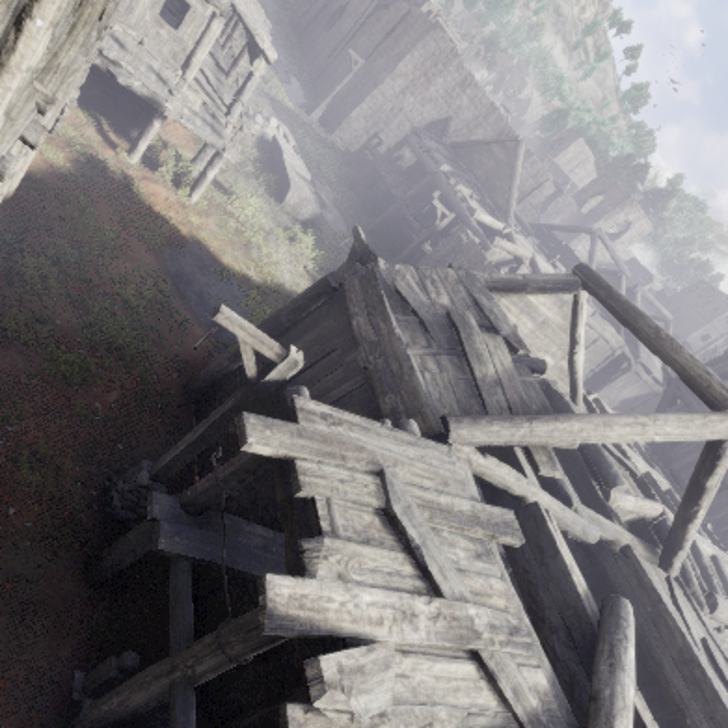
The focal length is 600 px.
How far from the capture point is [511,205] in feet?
104

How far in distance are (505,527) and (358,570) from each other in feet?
9.11

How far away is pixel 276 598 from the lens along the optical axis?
496 cm

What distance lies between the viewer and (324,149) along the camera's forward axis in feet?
127

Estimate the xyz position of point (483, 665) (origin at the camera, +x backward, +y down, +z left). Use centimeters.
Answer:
(-594, 297, -114)

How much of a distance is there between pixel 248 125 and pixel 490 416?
25.9 metres

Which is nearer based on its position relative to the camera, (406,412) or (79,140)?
(406,412)

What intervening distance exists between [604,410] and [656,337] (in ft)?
26.4

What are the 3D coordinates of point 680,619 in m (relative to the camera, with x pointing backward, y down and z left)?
(-11.94, 4.85, -5.89)

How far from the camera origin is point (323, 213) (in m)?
30.4

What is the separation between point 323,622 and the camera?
507 centimetres

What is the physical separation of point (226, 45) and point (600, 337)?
27049 millimetres

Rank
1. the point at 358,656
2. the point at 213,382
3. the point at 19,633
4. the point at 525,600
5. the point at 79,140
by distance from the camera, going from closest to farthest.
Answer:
the point at 358,656 → the point at 19,633 → the point at 525,600 → the point at 213,382 → the point at 79,140

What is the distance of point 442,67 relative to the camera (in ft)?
133

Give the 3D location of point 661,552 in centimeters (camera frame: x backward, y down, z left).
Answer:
(-1400, 420, -650)

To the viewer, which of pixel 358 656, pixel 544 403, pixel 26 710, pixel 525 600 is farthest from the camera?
pixel 544 403

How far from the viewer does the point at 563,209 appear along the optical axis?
221 ft

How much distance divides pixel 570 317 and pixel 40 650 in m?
12.8

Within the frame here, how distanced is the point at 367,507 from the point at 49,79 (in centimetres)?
697

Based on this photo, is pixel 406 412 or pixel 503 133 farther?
pixel 503 133

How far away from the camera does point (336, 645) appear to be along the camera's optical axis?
527cm

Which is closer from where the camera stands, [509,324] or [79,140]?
[509,324]

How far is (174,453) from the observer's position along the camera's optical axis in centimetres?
973
